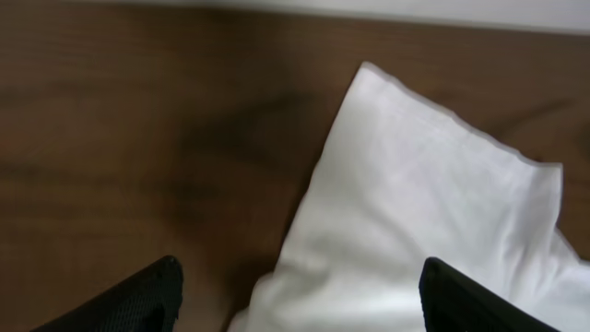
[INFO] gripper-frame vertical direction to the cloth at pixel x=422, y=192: down
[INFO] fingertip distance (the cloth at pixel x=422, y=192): 0.152m
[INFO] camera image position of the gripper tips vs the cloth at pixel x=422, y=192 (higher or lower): lower
